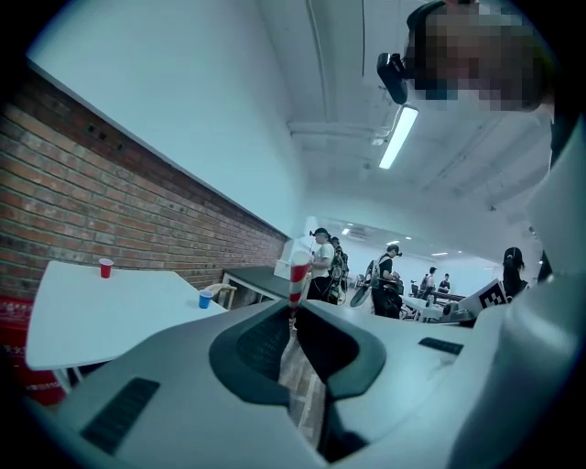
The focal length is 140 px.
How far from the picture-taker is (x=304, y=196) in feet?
11.339

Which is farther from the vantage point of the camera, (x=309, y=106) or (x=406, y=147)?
(x=406, y=147)

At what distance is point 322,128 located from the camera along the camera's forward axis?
5.507ft

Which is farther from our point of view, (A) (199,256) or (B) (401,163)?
(B) (401,163)

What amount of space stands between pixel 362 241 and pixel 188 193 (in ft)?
15.229

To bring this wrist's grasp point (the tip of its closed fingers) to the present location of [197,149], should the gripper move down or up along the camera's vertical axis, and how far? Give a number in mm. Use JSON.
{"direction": "up", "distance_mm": 591}

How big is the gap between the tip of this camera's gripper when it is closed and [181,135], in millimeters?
1023

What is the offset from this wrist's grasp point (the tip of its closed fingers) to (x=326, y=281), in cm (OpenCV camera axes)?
(45.7, 61.5, 166.5)

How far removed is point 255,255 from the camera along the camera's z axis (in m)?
2.074

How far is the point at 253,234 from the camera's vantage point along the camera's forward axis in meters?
1.907

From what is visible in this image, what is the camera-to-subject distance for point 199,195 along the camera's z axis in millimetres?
982

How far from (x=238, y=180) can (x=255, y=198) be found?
340 mm

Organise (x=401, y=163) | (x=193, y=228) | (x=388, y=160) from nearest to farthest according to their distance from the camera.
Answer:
1. (x=193, y=228)
2. (x=388, y=160)
3. (x=401, y=163)

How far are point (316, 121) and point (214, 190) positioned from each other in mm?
1646

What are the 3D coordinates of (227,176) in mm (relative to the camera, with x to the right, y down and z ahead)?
(-535, -465, 1050)

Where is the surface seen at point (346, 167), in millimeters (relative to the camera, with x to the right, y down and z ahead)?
(1243, -1477, 2864)

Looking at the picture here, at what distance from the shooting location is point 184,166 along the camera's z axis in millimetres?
683

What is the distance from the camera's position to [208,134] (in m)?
0.749

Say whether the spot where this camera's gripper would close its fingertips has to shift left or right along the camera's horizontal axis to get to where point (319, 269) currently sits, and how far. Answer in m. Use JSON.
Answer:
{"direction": "right", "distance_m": 0.355}

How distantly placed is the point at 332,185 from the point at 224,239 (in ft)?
9.628

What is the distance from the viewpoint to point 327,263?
1730 mm

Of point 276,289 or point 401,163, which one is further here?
point 401,163

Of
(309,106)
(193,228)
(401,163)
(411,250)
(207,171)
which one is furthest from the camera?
(411,250)

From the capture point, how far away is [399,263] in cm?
416.9

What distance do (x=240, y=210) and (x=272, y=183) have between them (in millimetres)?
583

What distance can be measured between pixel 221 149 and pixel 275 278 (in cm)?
155.6

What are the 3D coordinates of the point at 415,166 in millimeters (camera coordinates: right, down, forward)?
(2635, -1409, 2217)
